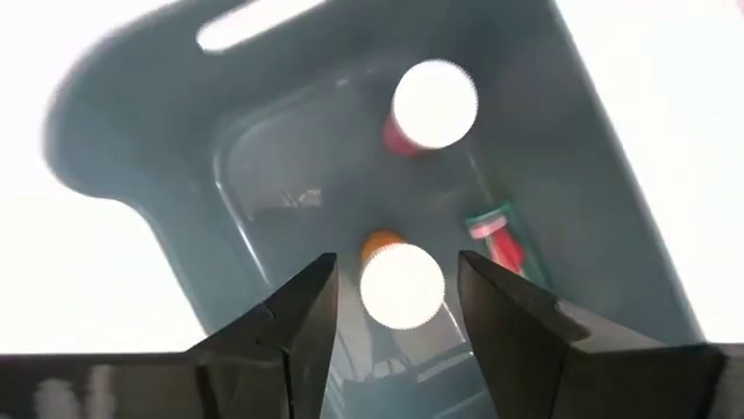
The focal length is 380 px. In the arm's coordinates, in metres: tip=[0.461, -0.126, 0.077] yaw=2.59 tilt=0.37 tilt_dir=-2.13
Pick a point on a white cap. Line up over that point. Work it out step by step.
White cap: pixel (435, 98)
Where the gripper would land: (402, 267)
Error right in the picture ≈ 0.010 m
Error up in the picture ≈ 0.053 m
Picture right, in the arm's axes = (cos(yaw), sin(yaw)) = (cos(2.59), sin(2.59)) = (-0.852, 0.524)
Picture up, in the arm's axes = (-sin(yaw), cos(yaw)) = (-0.524, -0.852)
Move = error right × picture right + error up × picture up = 0.010 × (-0.852, 0.524) + 0.053 × (-0.524, -0.852) = (-0.036, -0.040) m
New position = tip + move = (0.461, -0.126) + (-0.036, -0.040) = (0.425, -0.166) m
Distance to move = √((-0.036)² + (-0.040)²) = 0.054 m
Already lined up (within 0.02 m)? 0.054 ≥ 0.02, so no
